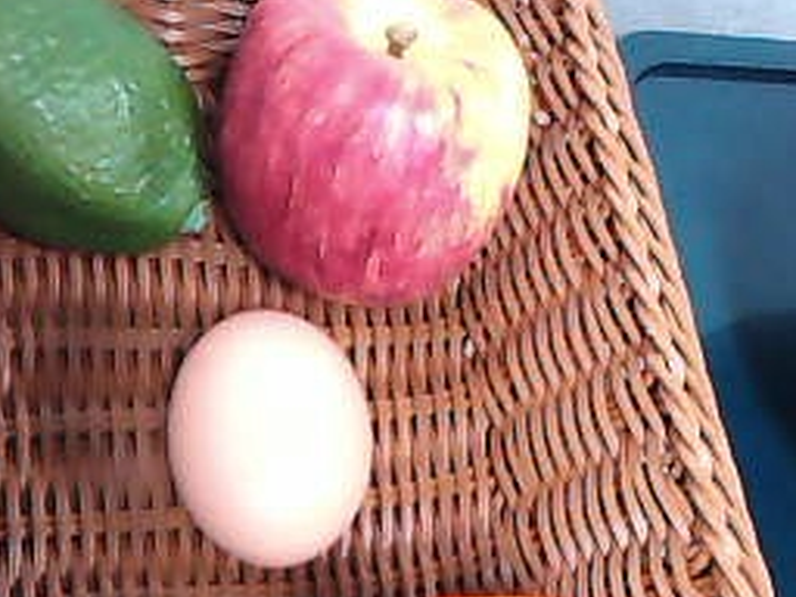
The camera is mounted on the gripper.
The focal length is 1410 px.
> Suppose the picture is reflected across a vertical line. Would the red apple then sit to the left or right of the avocado?
Left.
> Compared with the avocado, which side edge of the frame is the red apple farther from, left or right?
Left.
